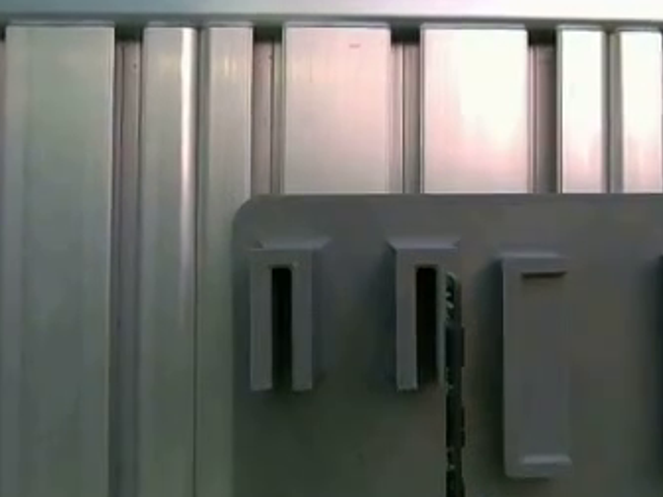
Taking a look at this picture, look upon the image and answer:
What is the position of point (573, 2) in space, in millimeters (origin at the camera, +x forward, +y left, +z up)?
(219, -70, 71)

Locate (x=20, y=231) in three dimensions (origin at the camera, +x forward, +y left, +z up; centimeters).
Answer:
(22.9, 8.8, 0.5)

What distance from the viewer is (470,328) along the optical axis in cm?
21.4

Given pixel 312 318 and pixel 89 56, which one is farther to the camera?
pixel 89 56

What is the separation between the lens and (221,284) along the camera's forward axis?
0.738 feet

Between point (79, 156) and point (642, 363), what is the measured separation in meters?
0.169

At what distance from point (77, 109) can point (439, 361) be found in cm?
12.4

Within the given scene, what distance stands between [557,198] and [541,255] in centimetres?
1.7

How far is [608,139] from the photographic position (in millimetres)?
220

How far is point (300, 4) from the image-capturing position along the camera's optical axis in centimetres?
22.3

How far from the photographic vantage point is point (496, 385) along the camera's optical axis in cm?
21.4

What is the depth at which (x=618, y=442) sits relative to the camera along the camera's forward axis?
0.698 ft

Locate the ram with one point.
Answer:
(452, 389)

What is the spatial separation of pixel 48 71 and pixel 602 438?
188mm

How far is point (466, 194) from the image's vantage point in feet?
0.706

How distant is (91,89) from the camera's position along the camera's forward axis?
22.8 centimetres

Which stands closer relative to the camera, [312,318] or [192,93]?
[312,318]

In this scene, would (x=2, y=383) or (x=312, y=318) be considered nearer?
(x=312, y=318)
